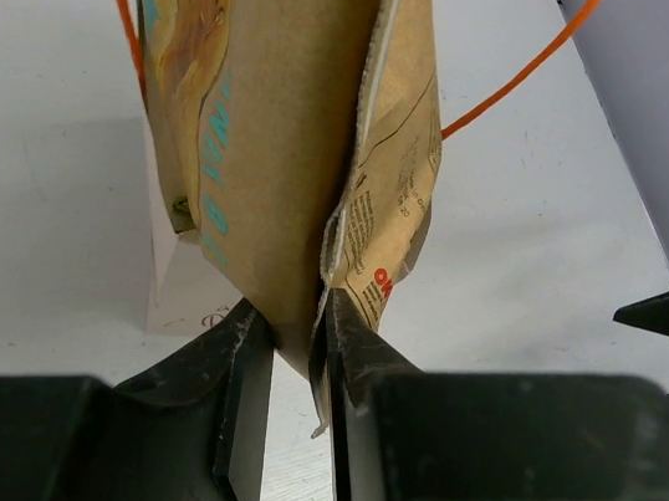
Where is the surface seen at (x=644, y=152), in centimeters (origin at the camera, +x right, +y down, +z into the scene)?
(45.2, -14.3, 71.7)

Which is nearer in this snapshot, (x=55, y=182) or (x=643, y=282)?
(x=55, y=182)

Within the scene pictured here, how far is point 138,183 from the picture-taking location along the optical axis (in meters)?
0.431

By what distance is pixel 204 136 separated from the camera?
108 mm

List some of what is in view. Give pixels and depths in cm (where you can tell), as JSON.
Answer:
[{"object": "orange-red cord handles", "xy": [552, 45]}, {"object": "chip bag", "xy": [292, 103], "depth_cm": 8.9}]

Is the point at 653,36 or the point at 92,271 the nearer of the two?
the point at 92,271

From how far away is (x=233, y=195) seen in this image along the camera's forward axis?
0.107 meters

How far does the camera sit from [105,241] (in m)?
0.406

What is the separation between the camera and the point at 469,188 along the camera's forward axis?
572mm

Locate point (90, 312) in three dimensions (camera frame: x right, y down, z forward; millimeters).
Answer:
(-197, 50, 387)

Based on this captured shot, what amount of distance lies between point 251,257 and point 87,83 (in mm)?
416

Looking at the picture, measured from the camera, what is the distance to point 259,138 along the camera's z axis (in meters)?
0.095

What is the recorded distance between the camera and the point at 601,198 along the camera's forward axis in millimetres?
654

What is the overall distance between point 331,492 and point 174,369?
38.4 centimetres

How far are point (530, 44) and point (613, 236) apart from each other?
0.292m

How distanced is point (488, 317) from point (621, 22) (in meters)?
0.517

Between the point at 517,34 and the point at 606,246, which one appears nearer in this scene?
the point at 606,246

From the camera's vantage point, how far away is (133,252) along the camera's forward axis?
16.24 inches
